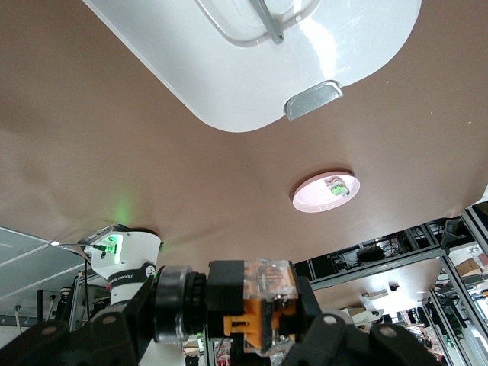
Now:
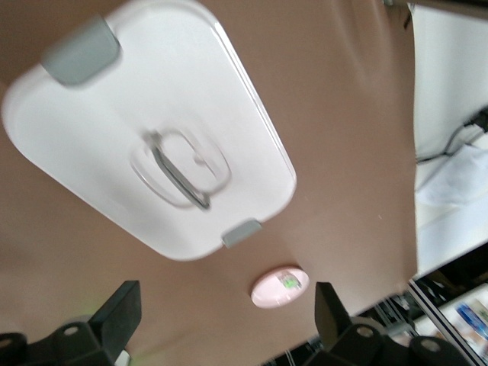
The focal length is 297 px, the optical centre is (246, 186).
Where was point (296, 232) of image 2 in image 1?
[361, 128]
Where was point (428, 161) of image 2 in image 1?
out of view
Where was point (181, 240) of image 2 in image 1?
[229, 100]
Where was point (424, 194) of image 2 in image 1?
out of view
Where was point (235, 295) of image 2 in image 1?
[274, 195]
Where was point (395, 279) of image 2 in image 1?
[451, 203]
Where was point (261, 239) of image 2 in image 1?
[317, 131]
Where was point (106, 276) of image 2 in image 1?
[135, 154]
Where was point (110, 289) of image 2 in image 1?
[141, 170]
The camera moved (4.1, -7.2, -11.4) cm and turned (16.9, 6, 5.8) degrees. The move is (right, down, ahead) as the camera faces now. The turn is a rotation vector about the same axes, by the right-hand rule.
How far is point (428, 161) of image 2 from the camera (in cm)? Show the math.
Same point in image 1: out of view, so can't triangulate
Depth ≈ 76.5 cm
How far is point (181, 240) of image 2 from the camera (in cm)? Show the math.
Same point in image 1: (229, 100)
Lens distortion: small
Without the rotation = (229, 100) rotated by (-16.9, -6, -5.8) degrees = (195, 193)
Disparity in y = 193 − 240 = -47 px
Pixels from centre = 193 − 186 = 7 px
Depth = (focal length × move down − pixels from centre × move ahead) / disparity = (297 × (-7.2) − 7 × (-11.4)) / (-47) = (-2138.4 − (-79.8)) / (-47) = -2058.6 / (-47) = 43.8 cm
